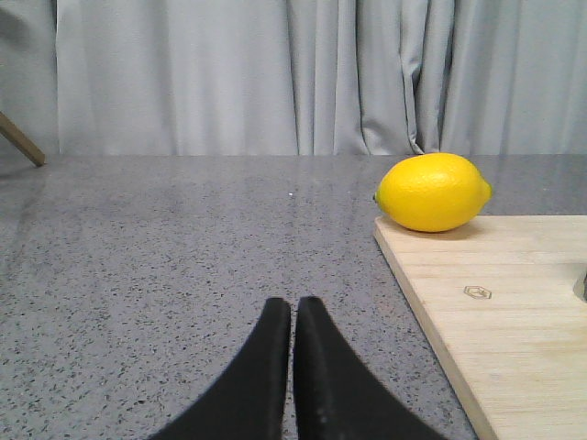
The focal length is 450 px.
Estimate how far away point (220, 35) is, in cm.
67.8
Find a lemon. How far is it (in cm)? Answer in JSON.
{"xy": [433, 192], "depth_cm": 35.8}
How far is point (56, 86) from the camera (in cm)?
68.8
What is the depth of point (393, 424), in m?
0.063
